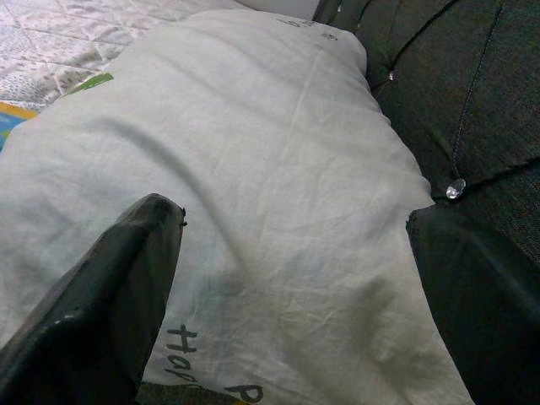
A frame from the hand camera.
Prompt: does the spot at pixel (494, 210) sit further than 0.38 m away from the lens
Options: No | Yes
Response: No

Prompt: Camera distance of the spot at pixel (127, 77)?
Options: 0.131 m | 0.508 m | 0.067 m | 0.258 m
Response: 0.258 m

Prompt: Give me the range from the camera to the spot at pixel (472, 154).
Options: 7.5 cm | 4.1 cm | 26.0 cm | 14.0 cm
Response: 26.0 cm

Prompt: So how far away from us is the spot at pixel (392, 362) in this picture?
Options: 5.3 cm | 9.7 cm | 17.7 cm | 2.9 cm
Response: 17.7 cm

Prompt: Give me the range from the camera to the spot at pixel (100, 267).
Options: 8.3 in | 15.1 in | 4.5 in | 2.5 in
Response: 2.5 in

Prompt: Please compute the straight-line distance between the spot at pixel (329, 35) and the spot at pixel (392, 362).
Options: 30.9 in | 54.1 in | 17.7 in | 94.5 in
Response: 17.7 in

